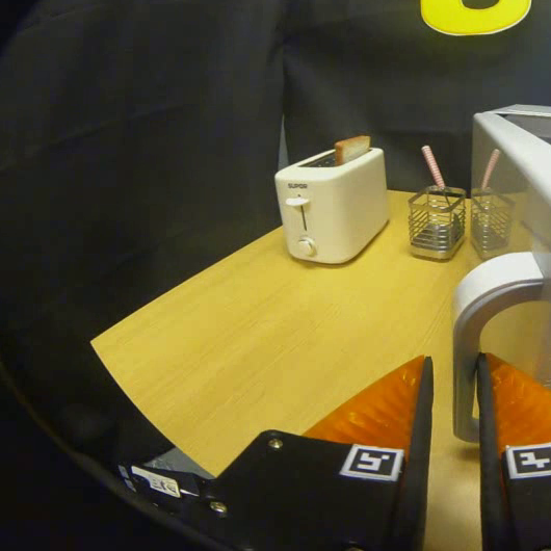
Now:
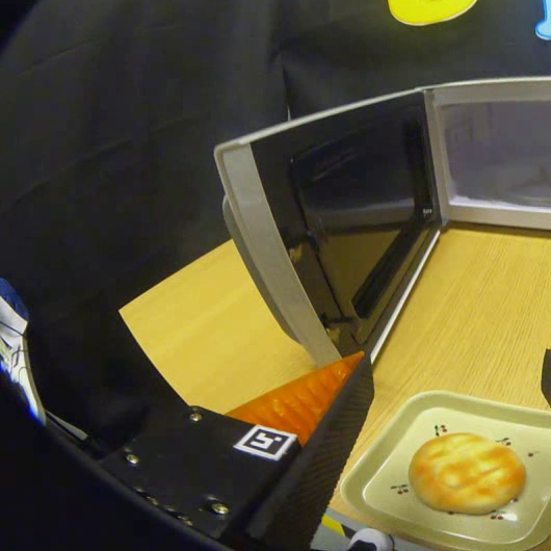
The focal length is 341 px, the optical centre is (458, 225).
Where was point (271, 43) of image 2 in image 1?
[278, 32]
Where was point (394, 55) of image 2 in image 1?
[415, 63]
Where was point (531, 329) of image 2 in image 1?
out of view
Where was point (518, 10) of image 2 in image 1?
out of view
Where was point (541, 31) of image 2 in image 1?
out of view
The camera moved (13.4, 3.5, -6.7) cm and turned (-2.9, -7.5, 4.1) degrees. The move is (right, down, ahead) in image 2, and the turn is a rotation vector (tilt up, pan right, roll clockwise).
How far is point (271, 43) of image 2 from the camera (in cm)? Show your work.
In image 1: (278, 32)
Lens distortion: too large to triangulate
Estimated depth ≈ 81.9 cm
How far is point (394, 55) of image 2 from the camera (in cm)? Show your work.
In image 1: (415, 63)
Lens distortion: too large to triangulate
Estimated depth ≈ 78.3 cm
